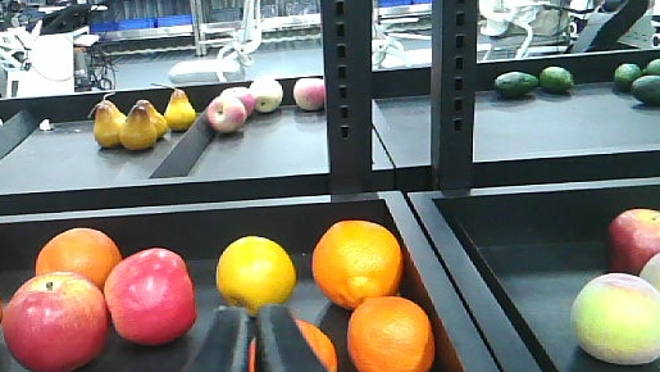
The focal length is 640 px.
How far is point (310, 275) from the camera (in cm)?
75.4
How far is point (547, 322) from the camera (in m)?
0.62
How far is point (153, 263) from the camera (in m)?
0.61
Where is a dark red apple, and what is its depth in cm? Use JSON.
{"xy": [55, 317], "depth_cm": 57.0}
